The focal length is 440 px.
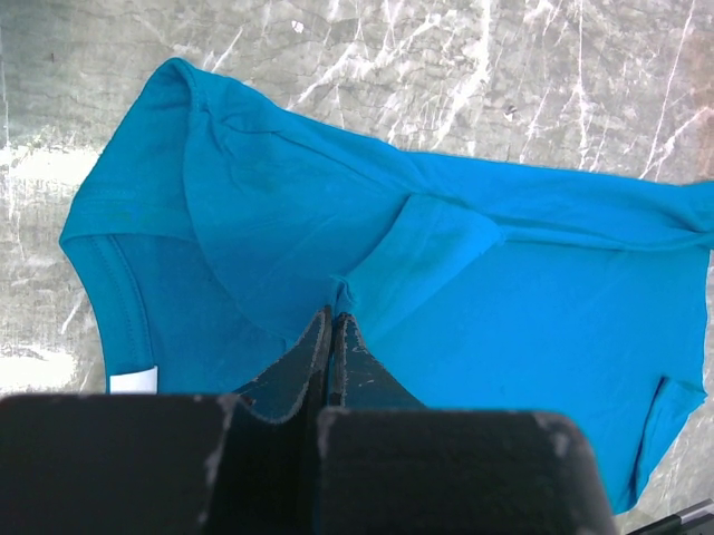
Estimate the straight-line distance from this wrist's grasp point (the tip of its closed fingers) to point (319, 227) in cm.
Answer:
12.6

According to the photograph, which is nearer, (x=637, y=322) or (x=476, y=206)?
(x=476, y=206)

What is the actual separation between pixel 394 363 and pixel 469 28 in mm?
248

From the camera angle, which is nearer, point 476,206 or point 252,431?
point 252,431

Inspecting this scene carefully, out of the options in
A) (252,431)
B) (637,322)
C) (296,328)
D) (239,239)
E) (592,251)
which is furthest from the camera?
(637,322)

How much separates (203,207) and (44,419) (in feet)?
0.699

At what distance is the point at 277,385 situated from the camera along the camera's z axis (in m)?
0.085

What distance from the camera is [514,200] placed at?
0.341 meters

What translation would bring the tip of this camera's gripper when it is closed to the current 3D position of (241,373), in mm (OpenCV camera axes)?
(-61, 44, 108)

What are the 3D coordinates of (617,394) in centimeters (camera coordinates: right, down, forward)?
(27.1, 12.8, 44.6)

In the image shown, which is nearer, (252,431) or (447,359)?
(252,431)

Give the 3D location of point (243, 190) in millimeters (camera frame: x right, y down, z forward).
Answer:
(-62, -45, 242)

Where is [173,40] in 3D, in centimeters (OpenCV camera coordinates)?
(-9.5, -12.0, 22.5)

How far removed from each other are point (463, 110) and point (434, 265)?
0.385 ft

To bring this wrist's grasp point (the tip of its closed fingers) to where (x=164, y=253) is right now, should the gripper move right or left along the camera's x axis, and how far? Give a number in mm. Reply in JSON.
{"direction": "left", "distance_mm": 95}

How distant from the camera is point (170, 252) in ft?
0.759

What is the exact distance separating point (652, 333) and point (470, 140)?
320mm

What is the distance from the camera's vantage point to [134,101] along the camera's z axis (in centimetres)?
22.0

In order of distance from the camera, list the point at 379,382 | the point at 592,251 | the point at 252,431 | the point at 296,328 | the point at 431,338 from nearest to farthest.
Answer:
the point at 252,431
the point at 379,382
the point at 296,328
the point at 431,338
the point at 592,251

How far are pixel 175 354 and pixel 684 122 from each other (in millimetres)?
537

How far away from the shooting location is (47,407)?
0.109ft

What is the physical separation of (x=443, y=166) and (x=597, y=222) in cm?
18.1

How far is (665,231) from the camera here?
0.440 meters

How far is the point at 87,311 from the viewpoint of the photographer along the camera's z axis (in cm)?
22.0

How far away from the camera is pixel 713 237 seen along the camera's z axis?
469mm

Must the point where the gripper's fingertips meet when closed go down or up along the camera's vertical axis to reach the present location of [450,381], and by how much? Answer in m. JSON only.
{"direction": "down", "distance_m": 0.068}

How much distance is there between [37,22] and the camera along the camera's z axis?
0.651ft
